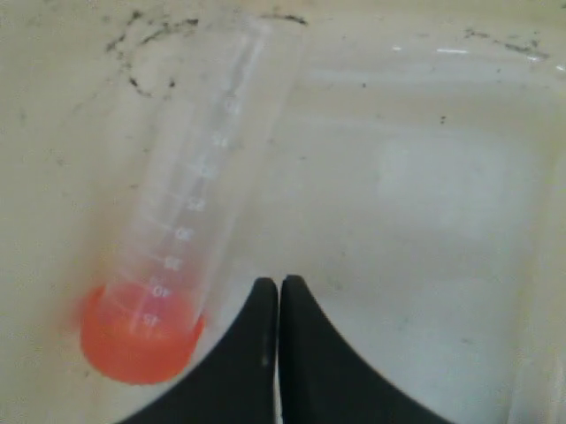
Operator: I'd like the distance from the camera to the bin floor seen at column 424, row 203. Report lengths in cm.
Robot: 13cm.
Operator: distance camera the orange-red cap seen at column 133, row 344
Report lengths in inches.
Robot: Estimated at 5in.
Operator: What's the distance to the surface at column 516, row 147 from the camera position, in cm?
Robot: The camera is 12cm from the surface at column 516, row 147.
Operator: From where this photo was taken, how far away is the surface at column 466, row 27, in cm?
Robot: The camera is 12cm from the surface at column 466, row 27.
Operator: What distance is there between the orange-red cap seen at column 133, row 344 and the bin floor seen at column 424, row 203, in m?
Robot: ~0.09m
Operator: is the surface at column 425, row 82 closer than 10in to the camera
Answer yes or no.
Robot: Yes
